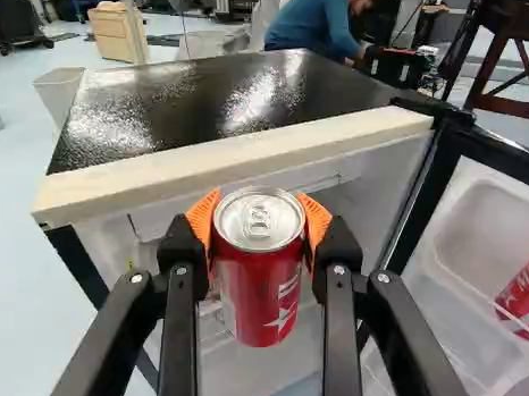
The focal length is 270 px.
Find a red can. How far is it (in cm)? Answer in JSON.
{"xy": [258, 220], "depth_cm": 15.5}
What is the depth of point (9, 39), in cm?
361.2
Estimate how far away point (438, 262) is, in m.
0.341
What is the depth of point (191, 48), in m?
3.505
